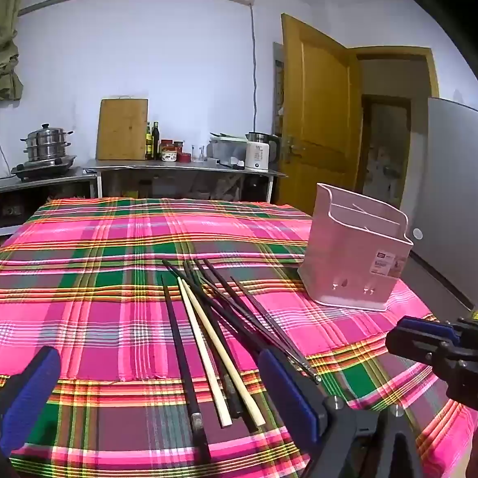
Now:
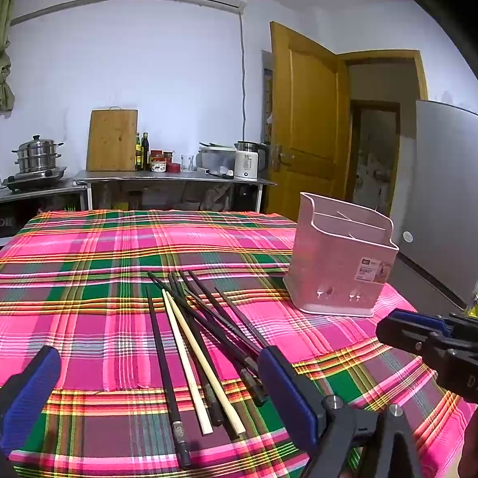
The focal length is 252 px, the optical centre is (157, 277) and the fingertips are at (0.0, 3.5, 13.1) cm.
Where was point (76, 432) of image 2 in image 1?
[91, 425]
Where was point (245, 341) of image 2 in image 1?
[263, 331]
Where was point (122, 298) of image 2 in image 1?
[137, 286]
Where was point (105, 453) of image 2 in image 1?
[121, 446]
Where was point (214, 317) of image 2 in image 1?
[231, 306]
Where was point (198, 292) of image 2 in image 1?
[214, 280]
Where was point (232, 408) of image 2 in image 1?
[252, 399]
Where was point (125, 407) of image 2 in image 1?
[141, 398]
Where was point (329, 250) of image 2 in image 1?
[344, 243]
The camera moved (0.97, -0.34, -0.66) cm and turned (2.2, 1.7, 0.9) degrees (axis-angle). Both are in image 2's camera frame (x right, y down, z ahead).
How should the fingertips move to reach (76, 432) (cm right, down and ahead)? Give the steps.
Match in image 1: (91, 425)
Lens distortion: too large to triangulate
Depth by eye ≈ 15.1 cm
Right of the camera ≈ -5.9 cm
Down from the camera ≈ 11.3 cm
From the fingertips = (right, down, depth) - fingertips = (-5.9, 11.3, 15.1) - (0.0, 3.5, 13.1) = (-5.9, 7.8, 2.0) cm
Is that point where the fingertips would close? no
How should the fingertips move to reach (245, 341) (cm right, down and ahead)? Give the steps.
Match in image 1: (263, 331)
Lens distortion: too large to triangulate
Depth by eye ≈ 23.6 cm
Right of the camera ≈ 8.8 cm
Down from the camera ≈ 6.4 cm
From the fingertips = (right, down, depth) - fingertips = (8.8, 6.4, 23.6) - (0.0, 3.5, 13.1) = (8.8, 2.9, 10.5) cm
Is that point where the fingertips would close? no
